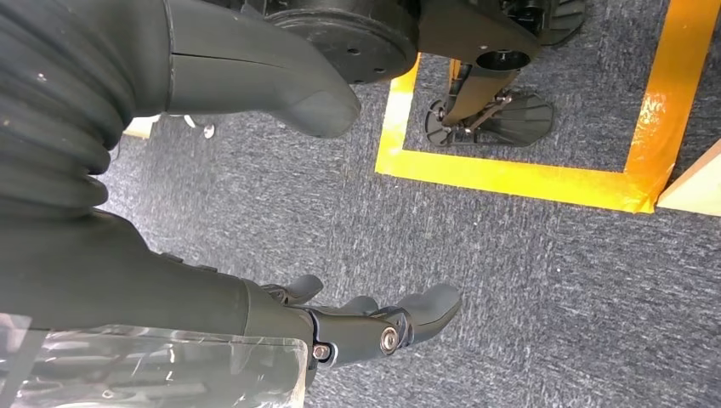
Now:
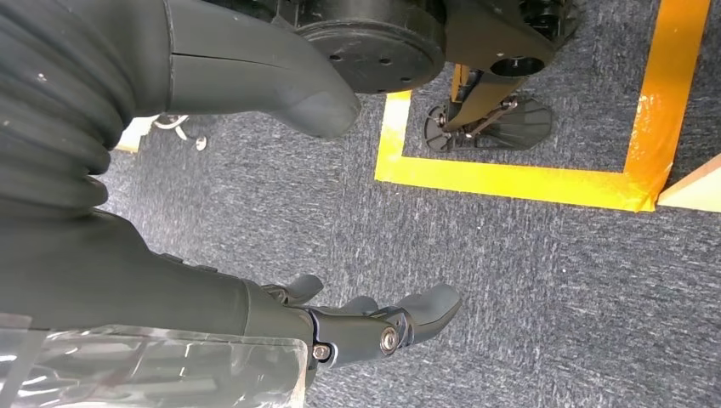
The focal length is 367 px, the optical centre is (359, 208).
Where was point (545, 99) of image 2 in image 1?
[547, 95]
